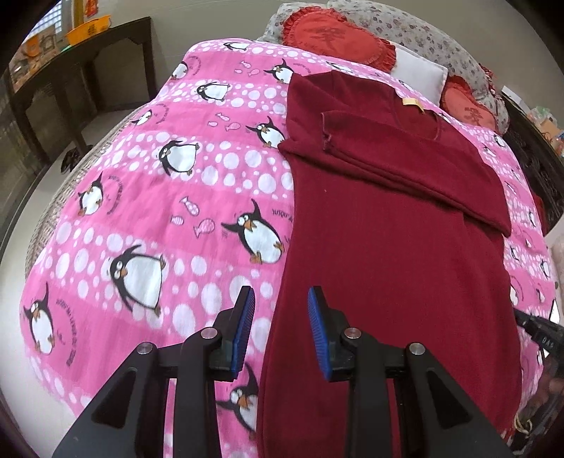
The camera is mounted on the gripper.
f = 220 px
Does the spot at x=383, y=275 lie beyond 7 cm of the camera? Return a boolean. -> true
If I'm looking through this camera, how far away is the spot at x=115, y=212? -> 15.8 cm
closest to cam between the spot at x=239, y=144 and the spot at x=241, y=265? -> the spot at x=241, y=265
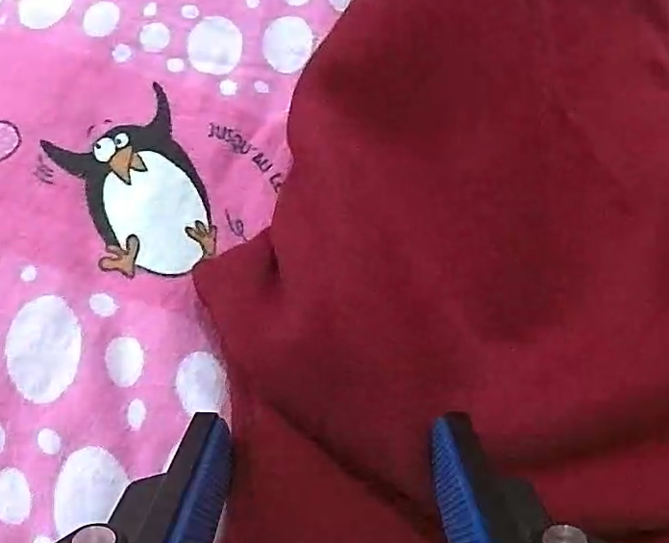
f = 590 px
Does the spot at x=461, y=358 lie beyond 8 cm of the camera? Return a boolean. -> true
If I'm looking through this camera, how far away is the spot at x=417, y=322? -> 12.6 cm
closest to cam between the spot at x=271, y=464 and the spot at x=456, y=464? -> the spot at x=456, y=464
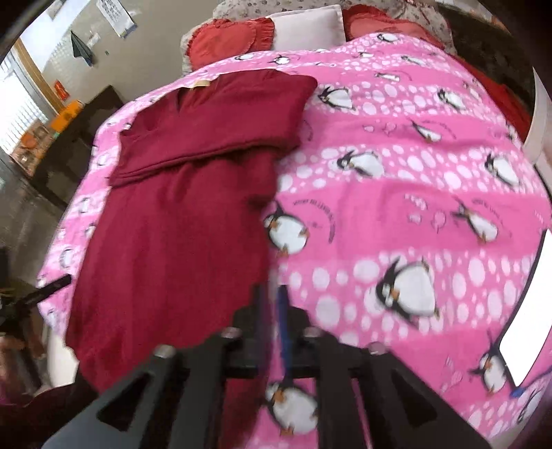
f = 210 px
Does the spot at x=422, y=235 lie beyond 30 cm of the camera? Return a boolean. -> false
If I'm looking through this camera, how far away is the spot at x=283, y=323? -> 8.9 cm
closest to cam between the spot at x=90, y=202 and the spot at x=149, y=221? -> the spot at x=149, y=221
